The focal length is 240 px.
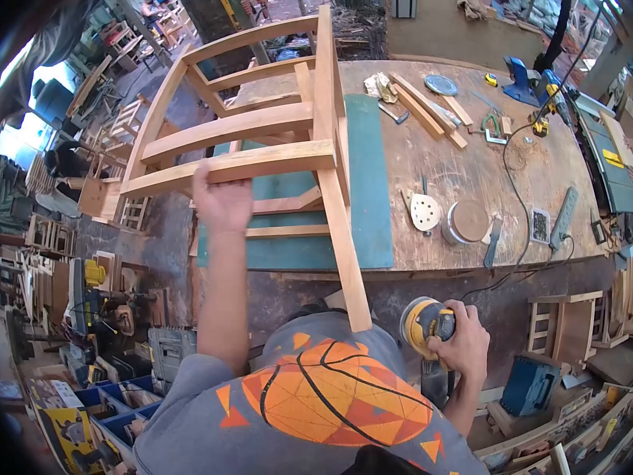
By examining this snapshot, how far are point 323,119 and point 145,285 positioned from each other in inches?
98.27

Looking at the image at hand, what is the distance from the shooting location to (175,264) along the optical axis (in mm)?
1961

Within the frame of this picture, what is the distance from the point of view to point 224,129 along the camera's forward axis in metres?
0.350

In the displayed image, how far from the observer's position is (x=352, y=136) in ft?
2.592

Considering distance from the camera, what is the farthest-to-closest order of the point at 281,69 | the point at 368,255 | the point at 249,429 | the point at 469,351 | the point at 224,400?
the point at 368,255 > the point at 281,69 > the point at 469,351 > the point at 224,400 > the point at 249,429

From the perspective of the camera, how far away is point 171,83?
441mm

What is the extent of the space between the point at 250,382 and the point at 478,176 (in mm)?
904

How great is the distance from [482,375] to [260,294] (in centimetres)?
165.9

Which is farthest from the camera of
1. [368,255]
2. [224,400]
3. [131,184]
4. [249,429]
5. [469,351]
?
[368,255]

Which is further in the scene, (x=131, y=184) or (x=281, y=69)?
(x=281, y=69)

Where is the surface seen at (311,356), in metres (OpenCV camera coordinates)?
(-0.010, 0.179, 0.338)

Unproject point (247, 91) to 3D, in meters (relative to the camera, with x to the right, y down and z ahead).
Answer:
(-0.351, -0.707, 1.006)

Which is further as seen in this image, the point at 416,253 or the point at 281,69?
the point at 416,253

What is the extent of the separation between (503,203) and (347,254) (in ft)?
2.438

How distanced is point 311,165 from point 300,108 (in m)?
0.101

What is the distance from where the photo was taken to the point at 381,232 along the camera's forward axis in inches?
27.85

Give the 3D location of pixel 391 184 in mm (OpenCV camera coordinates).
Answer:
(248, -176, 776)

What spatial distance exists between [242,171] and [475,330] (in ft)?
1.523

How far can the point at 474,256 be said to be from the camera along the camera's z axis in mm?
674

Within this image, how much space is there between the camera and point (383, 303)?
1534mm

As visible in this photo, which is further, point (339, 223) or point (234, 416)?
point (339, 223)

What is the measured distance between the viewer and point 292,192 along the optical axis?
0.810 meters

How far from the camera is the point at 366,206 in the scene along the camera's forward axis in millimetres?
737
